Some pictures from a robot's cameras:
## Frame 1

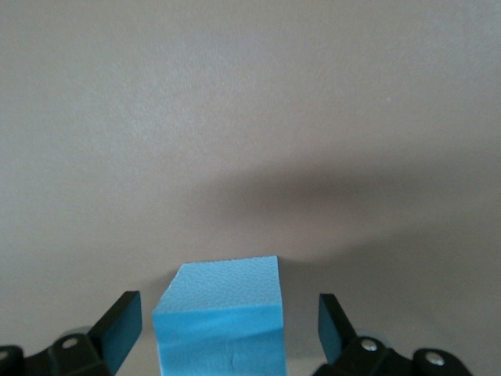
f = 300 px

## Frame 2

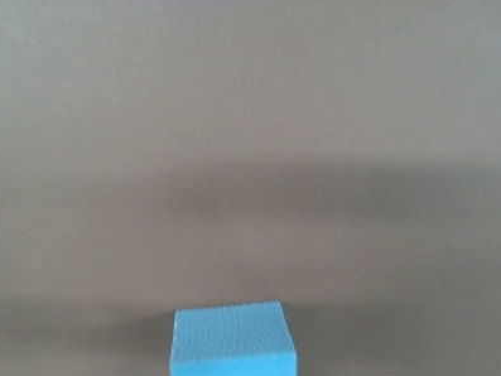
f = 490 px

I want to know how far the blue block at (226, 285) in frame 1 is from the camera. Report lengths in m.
approximately 0.150 m

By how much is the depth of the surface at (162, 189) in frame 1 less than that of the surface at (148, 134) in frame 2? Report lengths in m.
0.069 m

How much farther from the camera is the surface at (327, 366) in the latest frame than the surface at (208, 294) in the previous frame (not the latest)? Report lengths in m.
0.144 m

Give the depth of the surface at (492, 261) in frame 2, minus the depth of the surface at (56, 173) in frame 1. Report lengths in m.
0.100 m

